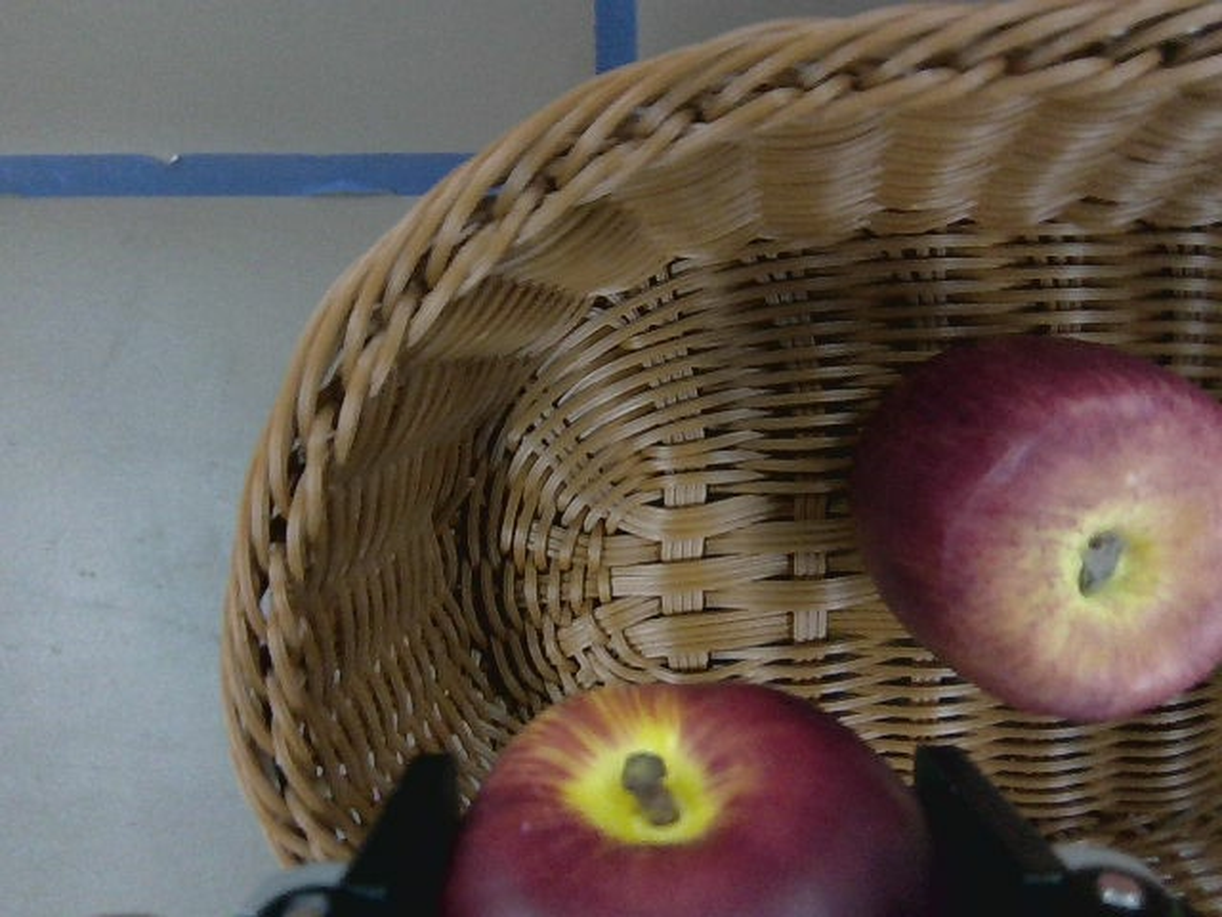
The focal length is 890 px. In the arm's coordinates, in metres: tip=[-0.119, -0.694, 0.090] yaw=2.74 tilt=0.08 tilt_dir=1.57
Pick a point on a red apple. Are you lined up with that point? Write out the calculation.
Red apple: pixel (676, 801)
Spot straight below the gripper: (651, 626)
Offset right in the picture ≈ -0.003 m
Offset up in the picture ≈ 0.013 m (measured in the arm's xy plane; from this camera angle, the point appears below the landing spot)
Picture right, in the arm's axes = (cos(yaw), sin(yaw)) = (cos(2.74), sin(2.74)) = (-0.920, 0.391)
Picture up, in the arm's axes = (-sin(yaw), cos(yaw)) = (-0.391, -0.920)
Move = offset right · picture right + offset up · picture up = -0.003 · (-0.920, 0.391) + 0.013 · (-0.391, -0.920) = (-0.002, -0.013) m
Target = tip + move = (-0.119, -0.694) + (-0.002, -0.013) = (-0.121, -0.707) m
Distance to move = √((-0.002)² + (-0.013)²) = 0.013 m
Lined up (within 0.02 m)? 0.013 < 0.02, so yes
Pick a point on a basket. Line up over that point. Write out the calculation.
Basket: pixel (548, 467)
Spot straight below the gripper: (651, 626)
Offset right in the picture ≈ -0.025 m
Offset up in the picture ≈ 0.044 m
Picture right, in the arm's axes = (cos(yaw), sin(yaw)) = (cos(2.74), sin(2.74)) = (-0.920, 0.391)
Picture up, in the arm's axes = (-sin(yaw), cos(yaw)) = (-0.391, -0.920)
Move = offset right · picture right + offset up · picture up = -0.025 · (-0.920, 0.391) + 0.044 · (-0.391, -0.920) = (0.006, -0.050) m
Target = tip + move = (-0.119, -0.694) + (0.006, -0.050) = (-0.113, -0.744) m
Distance to move = √(0.006² + (-0.050)²) = 0.050 m
Lined up before moving (within 0.02 m)? 0.050 ≥ 0.02, so no
